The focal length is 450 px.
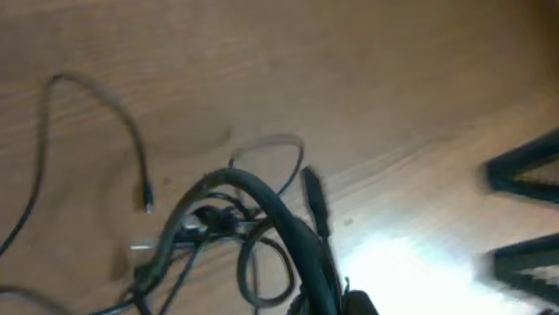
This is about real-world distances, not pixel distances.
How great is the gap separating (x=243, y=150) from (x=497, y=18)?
1.637 ft

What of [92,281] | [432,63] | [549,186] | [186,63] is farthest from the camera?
[432,63]

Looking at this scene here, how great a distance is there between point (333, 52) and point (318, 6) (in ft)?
0.188

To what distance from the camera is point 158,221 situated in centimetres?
42.5

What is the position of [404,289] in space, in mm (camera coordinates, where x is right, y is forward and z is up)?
(153, 537, -162)

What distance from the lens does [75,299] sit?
390mm

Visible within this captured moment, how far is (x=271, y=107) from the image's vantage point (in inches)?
19.26

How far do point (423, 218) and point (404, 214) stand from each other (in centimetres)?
3.3

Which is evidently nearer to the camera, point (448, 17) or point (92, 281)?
point (92, 281)

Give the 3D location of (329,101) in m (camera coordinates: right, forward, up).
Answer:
(0.060, 0.524, 0.065)

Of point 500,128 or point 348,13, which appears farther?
point 500,128

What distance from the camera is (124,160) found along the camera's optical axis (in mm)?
419

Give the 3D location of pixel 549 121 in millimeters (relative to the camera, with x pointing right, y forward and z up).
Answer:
(468, 722, 63)

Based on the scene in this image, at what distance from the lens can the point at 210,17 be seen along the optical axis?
47.2 centimetres

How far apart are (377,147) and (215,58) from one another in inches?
8.64

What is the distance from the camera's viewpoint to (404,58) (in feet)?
1.922

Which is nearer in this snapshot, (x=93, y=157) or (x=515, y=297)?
(x=93, y=157)

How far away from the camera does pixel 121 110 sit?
1.390 ft

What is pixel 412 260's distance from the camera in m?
0.548

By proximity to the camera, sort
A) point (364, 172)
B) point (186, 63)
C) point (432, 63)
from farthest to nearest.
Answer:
point (432, 63) > point (364, 172) > point (186, 63)

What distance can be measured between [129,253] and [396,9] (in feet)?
1.445

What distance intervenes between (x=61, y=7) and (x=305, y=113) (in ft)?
0.816

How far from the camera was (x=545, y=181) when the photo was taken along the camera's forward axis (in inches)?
9.42
